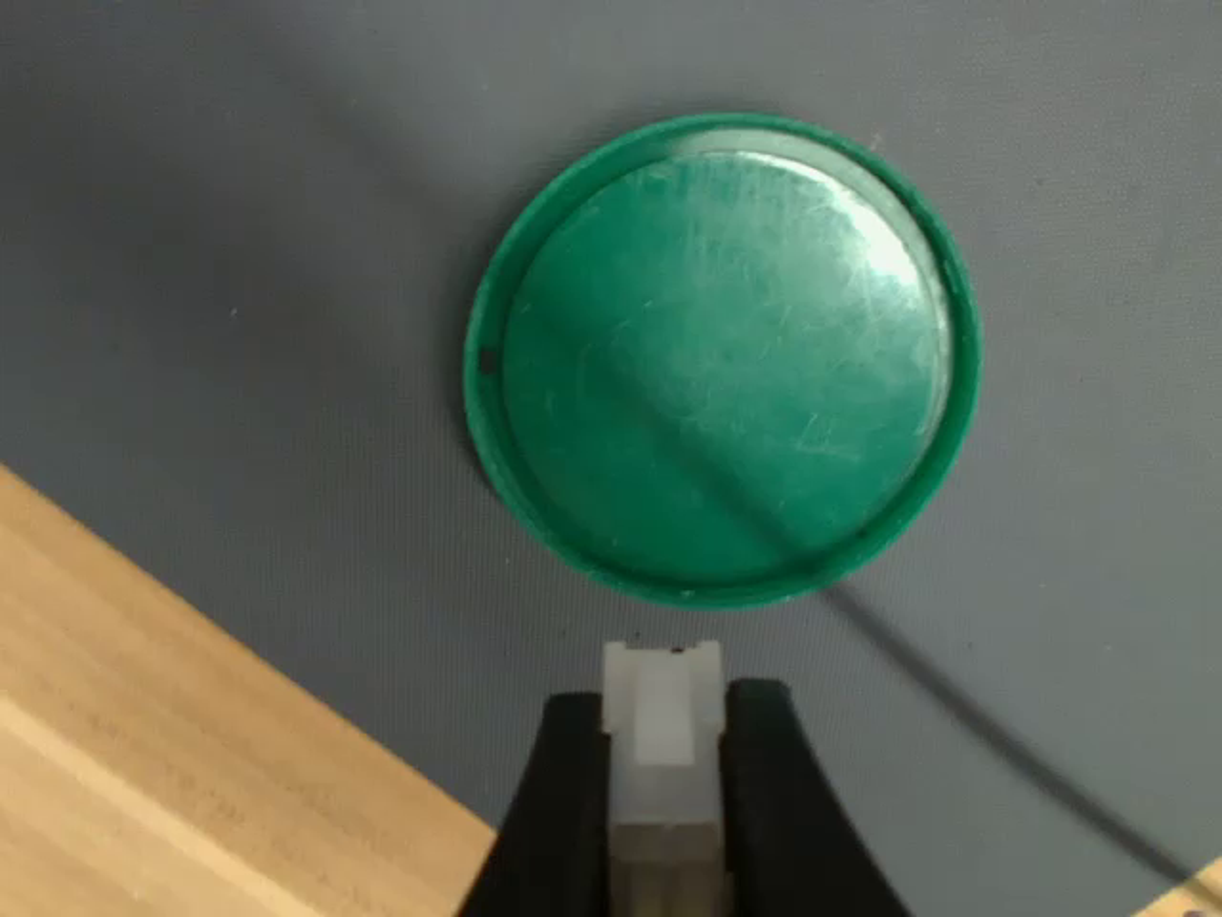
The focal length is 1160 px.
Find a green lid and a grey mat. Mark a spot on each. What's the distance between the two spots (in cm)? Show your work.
Green lid: at (724, 356), depth ≈ 19.5 cm
Grey mat: at (251, 287), depth ≈ 19.4 cm
Difference in the image plane ≈ 8.0 cm
Depth difference = 19.5 - 19.4 = 0.1 cm
Total distance = √(difference in the image plane² + depth difference²) = √(8.0² + 0.1²) = 8.0 cm
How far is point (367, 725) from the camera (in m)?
0.228
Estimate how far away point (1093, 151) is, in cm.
18.8
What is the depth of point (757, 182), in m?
0.186
